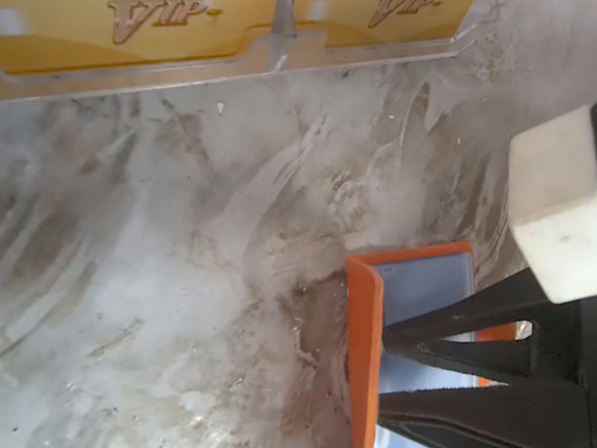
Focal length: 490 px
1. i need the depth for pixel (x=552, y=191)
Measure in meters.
0.090 m.
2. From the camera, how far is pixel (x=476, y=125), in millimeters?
240 mm.
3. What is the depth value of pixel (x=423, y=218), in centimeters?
23.0 cm.
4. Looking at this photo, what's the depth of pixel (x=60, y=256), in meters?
0.181 m.
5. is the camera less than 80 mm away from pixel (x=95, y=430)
No.
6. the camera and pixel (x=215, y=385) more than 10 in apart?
No.
